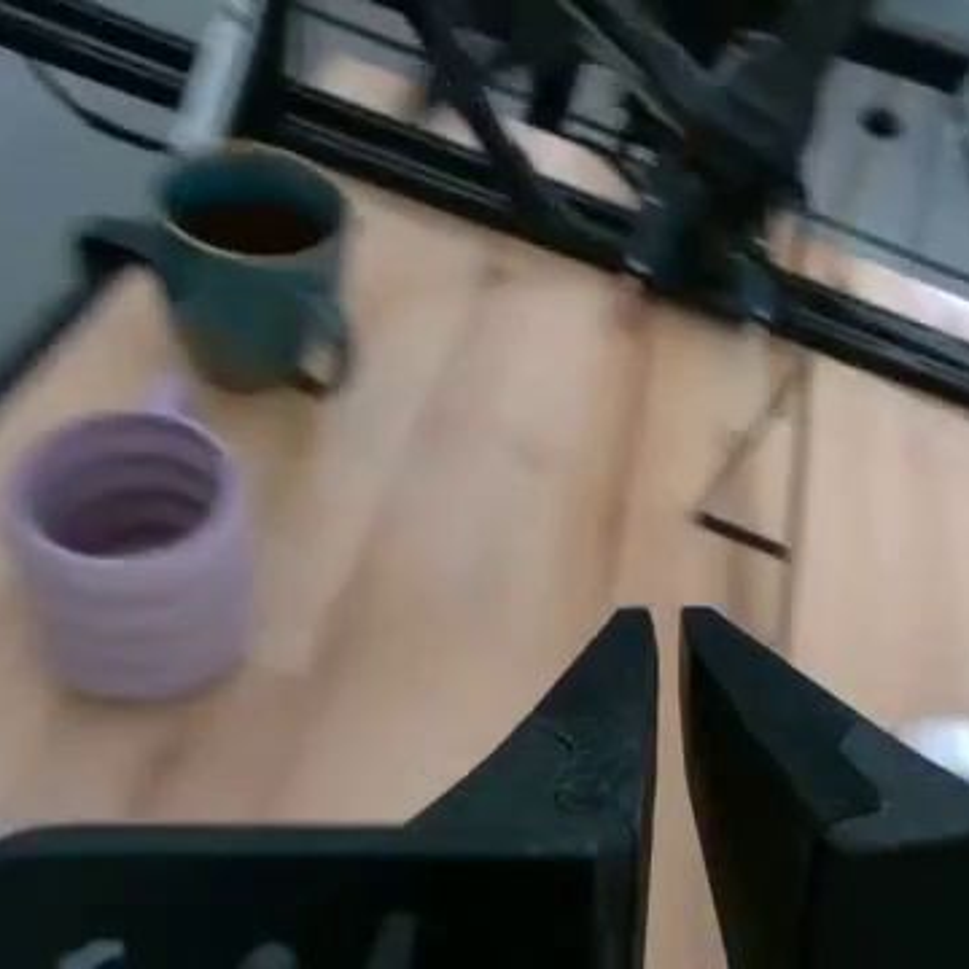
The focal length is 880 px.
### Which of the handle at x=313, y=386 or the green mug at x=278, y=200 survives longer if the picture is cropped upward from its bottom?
the green mug

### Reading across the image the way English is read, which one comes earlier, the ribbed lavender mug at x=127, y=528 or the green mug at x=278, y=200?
the ribbed lavender mug

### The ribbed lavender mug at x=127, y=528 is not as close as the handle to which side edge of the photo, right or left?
right

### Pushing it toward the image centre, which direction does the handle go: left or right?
right

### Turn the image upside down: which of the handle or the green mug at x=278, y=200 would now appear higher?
the handle

